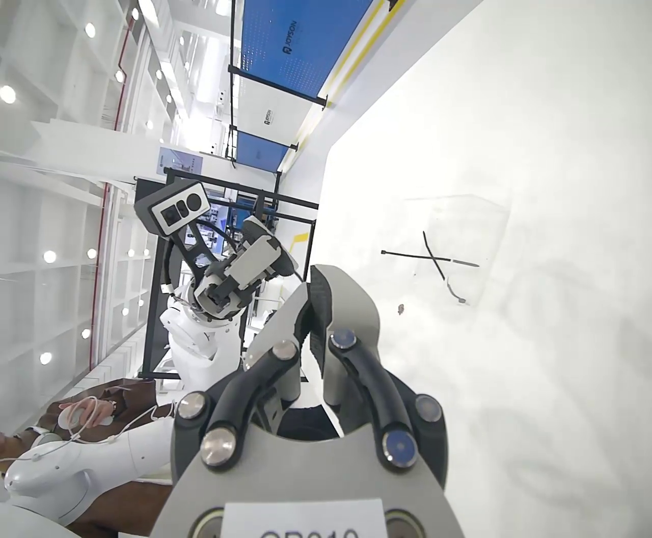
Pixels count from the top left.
- measured depth of point (345, 185): 57cm.
- farther of point (281, 330) and point (284, 38): Point (284, 38).
- farther item, point (68, 263) vs point (531, 313): Point (68, 263).
- point (131, 338) depth estimate: 362cm.
